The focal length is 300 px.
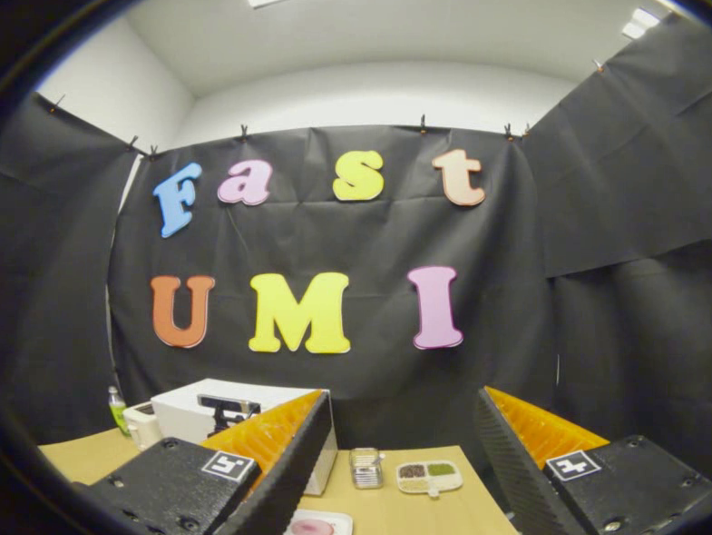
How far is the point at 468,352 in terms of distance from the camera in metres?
0.874

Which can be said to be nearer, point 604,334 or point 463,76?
point 604,334

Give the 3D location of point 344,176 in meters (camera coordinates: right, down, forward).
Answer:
(-0.053, -0.396, 1.074)

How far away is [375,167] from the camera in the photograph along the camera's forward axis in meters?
1.075

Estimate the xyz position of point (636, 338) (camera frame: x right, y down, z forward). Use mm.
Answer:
(697, 197, 449)

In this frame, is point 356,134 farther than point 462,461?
Yes

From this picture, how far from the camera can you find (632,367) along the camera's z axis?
1.437 feet

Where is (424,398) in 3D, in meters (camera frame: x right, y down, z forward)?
(0.215, 0.486, 0.843)

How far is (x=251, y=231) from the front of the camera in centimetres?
105.0

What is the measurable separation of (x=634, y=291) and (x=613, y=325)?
5.20 inches

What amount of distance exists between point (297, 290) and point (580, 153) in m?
1.104

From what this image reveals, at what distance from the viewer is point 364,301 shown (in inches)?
37.29

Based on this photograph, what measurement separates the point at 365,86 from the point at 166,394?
5.972 feet

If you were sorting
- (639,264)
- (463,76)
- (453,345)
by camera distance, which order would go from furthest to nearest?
(463,76) > (453,345) > (639,264)

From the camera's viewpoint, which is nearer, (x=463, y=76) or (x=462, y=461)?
(x=462, y=461)

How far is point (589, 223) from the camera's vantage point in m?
0.663

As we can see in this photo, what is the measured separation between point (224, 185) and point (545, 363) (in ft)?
4.725

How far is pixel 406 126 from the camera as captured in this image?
1.126 meters

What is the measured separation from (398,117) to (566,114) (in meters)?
0.793

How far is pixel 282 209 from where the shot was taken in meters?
1.060

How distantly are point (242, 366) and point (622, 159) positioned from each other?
1.424 meters

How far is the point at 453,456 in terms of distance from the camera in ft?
2.164

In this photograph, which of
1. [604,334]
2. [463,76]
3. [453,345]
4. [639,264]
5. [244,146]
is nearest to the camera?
[639,264]
